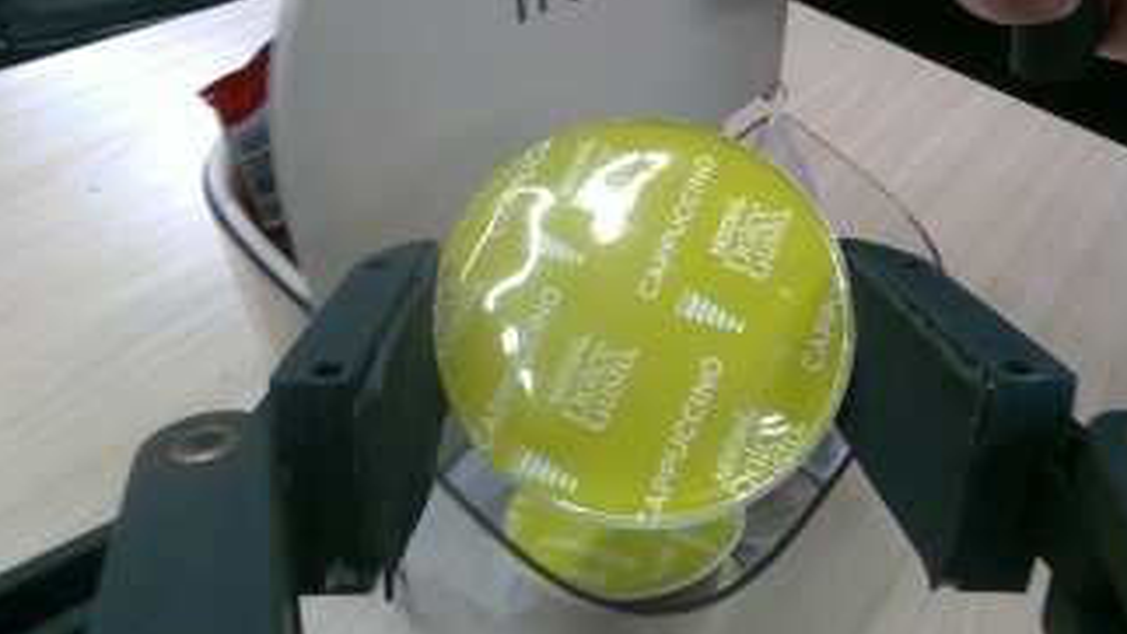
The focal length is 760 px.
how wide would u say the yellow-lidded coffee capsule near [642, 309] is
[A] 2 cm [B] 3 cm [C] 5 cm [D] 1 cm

C

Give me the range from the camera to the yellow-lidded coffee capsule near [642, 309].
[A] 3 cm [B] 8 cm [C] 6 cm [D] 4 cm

B

